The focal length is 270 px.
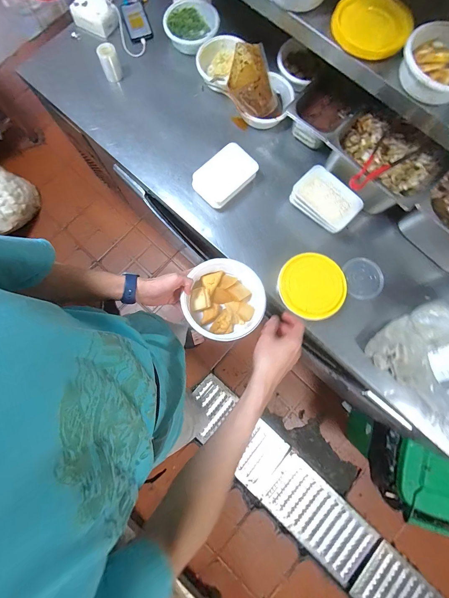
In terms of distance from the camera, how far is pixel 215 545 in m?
1.449

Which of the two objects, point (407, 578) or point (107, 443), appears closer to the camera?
point (107, 443)

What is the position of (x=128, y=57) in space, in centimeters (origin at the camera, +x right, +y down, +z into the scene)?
(-32.8, -82.8, 84.4)

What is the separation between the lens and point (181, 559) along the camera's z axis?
35.6 centimetres

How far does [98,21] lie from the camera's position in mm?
794

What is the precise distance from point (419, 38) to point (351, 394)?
1.308 meters

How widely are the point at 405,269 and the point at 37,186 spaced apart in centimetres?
198.9

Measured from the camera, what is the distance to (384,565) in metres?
1.460

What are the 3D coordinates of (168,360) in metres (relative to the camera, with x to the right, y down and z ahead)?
(-0.116, 0.121, 0.552)

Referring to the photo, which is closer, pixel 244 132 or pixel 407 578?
pixel 244 132

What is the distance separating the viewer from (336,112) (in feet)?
2.612

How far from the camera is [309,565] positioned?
4.820ft

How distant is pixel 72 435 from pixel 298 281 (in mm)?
585

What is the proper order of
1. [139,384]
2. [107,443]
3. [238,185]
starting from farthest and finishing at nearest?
1. [238,185]
2. [139,384]
3. [107,443]

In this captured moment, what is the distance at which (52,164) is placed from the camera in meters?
1.535

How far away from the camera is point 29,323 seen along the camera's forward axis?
23.2cm

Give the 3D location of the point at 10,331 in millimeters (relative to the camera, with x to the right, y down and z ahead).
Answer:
(-172, 25, 211)

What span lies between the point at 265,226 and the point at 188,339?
0.751 m

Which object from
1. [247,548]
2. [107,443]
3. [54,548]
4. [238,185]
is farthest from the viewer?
[247,548]

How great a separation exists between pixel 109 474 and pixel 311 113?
3.306 feet

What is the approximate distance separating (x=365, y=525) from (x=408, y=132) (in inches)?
70.15

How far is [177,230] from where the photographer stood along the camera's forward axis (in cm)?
87.1

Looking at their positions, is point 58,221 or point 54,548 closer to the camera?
point 54,548
